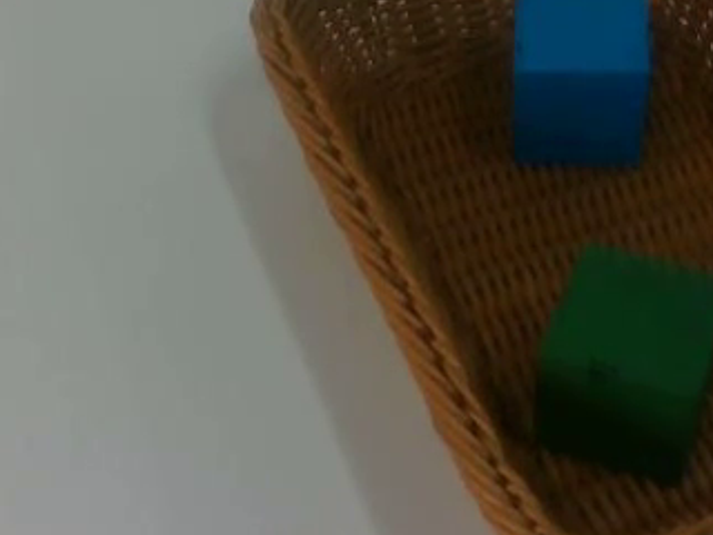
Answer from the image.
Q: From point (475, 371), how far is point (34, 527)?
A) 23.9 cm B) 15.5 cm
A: B)
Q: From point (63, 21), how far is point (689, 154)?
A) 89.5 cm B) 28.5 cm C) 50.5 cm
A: B)
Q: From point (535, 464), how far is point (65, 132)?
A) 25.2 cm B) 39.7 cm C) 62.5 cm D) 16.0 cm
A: A)
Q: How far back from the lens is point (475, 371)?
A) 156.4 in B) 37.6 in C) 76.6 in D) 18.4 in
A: D)
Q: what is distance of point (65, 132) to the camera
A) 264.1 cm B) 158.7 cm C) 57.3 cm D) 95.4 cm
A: C)
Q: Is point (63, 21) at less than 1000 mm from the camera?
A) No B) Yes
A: B)
